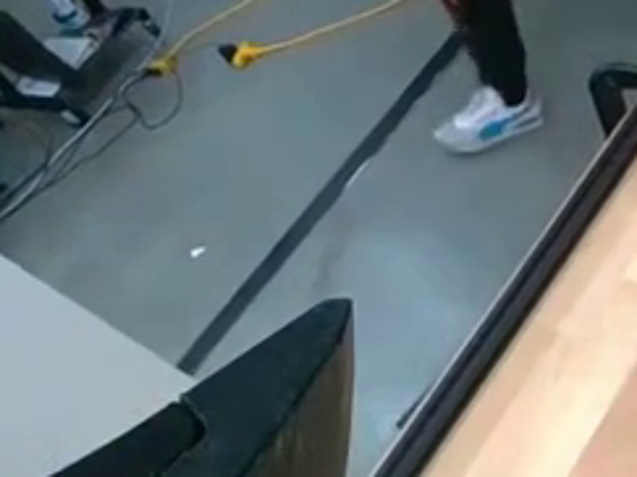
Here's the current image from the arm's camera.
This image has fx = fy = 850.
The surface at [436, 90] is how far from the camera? 2369mm.
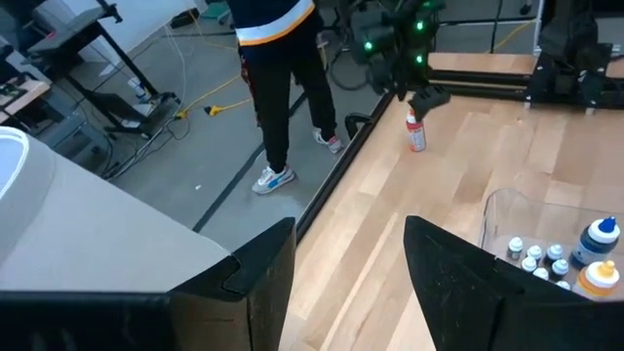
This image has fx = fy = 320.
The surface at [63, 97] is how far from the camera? 2734mm.
